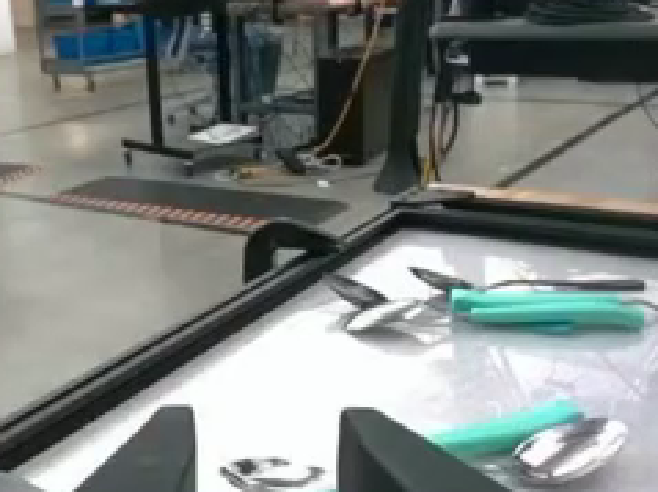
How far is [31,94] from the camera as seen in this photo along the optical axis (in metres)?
6.200

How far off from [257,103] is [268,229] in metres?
4.462

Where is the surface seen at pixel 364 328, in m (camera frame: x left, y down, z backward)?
(-0.022, 0.056, -0.611)

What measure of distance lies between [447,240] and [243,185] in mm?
3710

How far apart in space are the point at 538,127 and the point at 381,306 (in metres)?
4.419

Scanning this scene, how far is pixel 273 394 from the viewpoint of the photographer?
1.720 ft

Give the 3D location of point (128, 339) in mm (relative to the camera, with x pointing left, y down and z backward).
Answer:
(636, 294, -2741)

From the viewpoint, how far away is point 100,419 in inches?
19.43

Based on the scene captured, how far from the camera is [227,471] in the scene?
0.434 metres

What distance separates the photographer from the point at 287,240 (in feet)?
2.419

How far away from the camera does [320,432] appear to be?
1.582 ft

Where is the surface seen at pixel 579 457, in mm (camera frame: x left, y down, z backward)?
(-118, 102, -446)

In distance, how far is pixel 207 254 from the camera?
3536 mm

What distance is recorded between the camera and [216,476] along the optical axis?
43.9 cm

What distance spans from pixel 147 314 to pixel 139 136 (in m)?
2.629

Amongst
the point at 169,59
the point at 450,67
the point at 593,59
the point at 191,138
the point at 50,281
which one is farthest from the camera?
the point at 169,59

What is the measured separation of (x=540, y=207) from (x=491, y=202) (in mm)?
45

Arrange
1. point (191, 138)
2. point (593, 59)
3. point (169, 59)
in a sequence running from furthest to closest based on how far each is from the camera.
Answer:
point (169, 59) > point (191, 138) > point (593, 59)

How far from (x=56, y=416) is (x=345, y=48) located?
506.2 cm

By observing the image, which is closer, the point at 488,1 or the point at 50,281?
the point at 488,1

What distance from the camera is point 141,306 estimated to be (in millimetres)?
3023

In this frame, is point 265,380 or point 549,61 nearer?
point 265,380

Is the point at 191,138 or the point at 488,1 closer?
the point at 488,1
